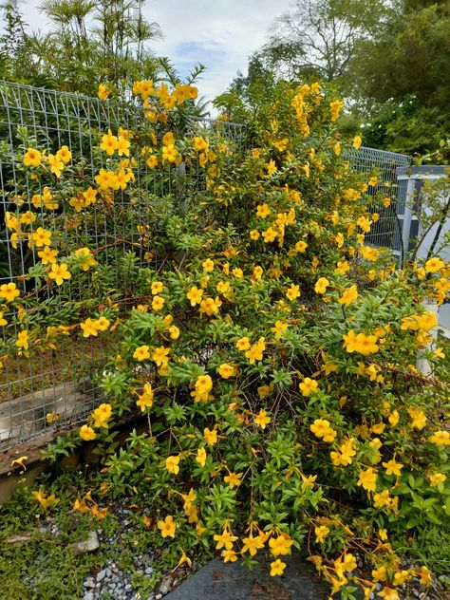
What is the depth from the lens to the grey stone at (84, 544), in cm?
185.5
